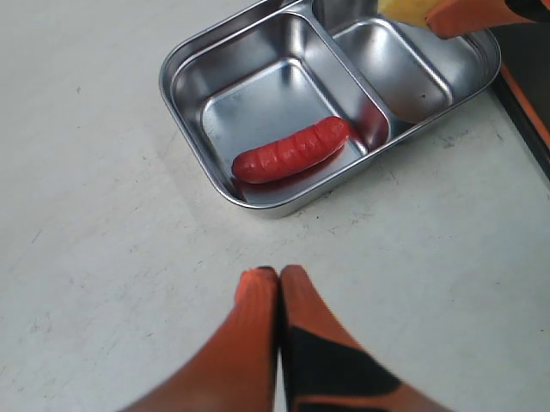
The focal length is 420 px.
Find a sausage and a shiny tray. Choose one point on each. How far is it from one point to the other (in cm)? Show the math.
Sausage: pixel (276, 160), depth ≈ 31.2 cm
Shiny tray: pixel (284, 64), depth ≈ 37.0 cm
Difference across the image ≈ 8.8 cm
Depth difference = 37.0 - 31.2 = 5.8 cm
Straight-line distance = √(difference across the image² + depth difference²) = √(8.8² + 5.8²) = 10.5 cm
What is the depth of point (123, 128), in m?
0.360
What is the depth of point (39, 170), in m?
0.350
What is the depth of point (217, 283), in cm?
30.6
